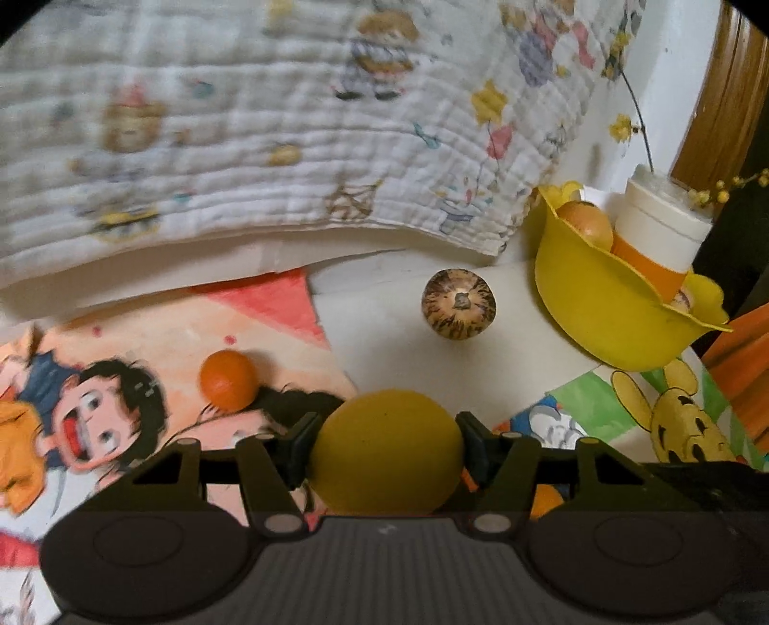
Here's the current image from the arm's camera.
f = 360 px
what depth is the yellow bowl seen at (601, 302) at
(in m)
0.230m, roughly.
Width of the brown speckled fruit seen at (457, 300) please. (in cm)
Around 4.9cm, I'd say.
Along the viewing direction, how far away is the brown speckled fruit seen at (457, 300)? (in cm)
23.6cm.
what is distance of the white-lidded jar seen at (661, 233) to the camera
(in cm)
I'd estimate 20.4cm.
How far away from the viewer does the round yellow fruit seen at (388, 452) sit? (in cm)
Depth: 11.2cm.
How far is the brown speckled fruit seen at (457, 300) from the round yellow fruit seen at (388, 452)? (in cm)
approx 14.5cm
